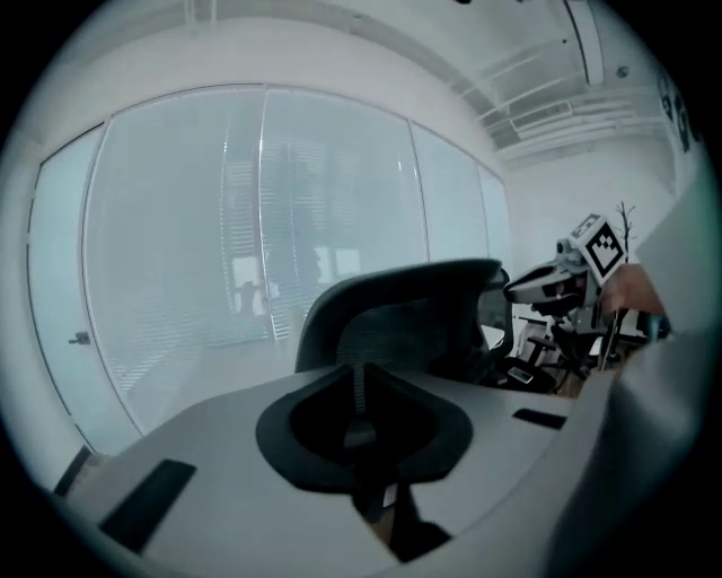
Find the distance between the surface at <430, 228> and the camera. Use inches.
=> 46.7
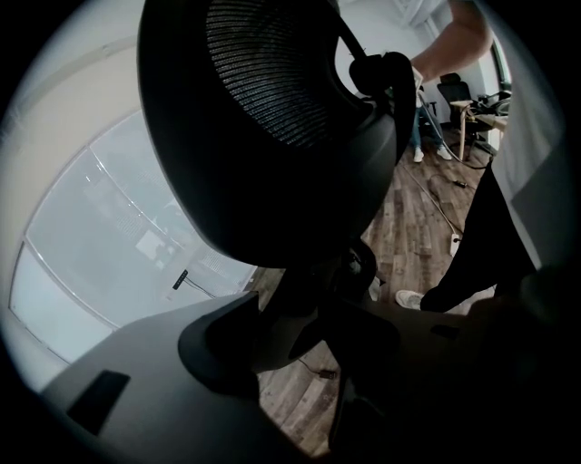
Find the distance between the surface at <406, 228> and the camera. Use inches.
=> 40.1
